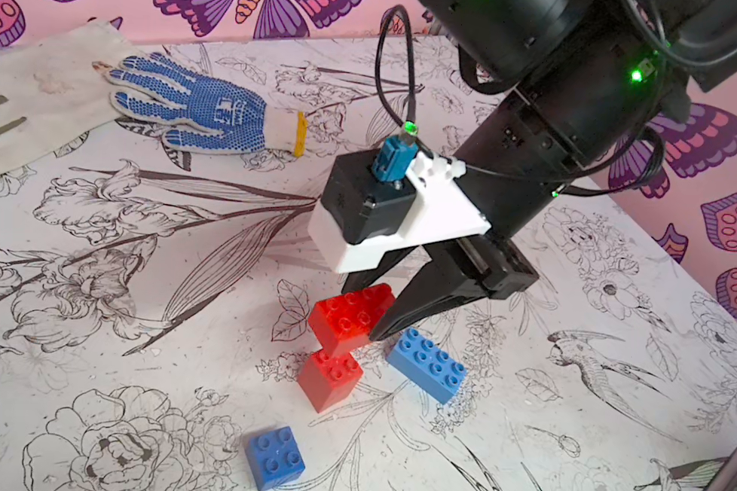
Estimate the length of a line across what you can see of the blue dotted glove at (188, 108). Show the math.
True size: about 21.9 cm
Opposite edges: (108, 75), (299, 155)
Size in the image = sqrt((299 - 108)^2 + (155 - 75)^2) = 207 px
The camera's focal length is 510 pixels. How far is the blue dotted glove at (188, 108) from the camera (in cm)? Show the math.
Distance = focal length * true size / size in the image = 510 * 21.9 / 207 = 54.0 cm
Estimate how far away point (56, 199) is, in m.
0.441
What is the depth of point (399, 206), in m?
0.227
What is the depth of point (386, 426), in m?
0.416
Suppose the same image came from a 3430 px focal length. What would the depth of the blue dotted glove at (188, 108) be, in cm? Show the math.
Distance = focal length * true size / size in the image = 3430 * 21.9 / 207 = 362.9 cm
